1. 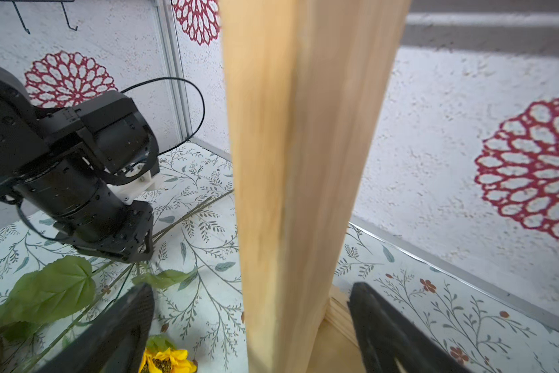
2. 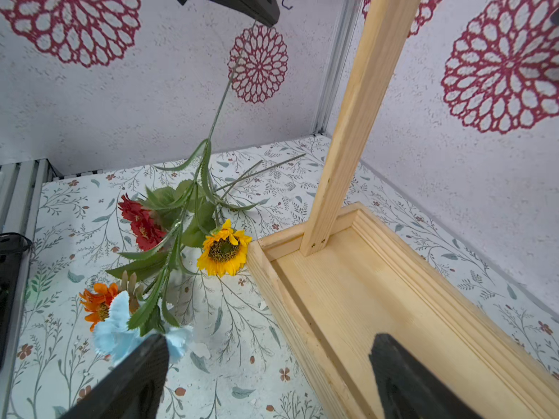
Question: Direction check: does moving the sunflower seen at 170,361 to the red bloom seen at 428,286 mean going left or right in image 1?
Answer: right

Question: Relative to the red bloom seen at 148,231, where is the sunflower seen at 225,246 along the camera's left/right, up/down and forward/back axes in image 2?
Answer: right 4.4 inches / down 0.9 inches / forward 0.5 inches

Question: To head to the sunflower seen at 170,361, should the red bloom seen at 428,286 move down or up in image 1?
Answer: down

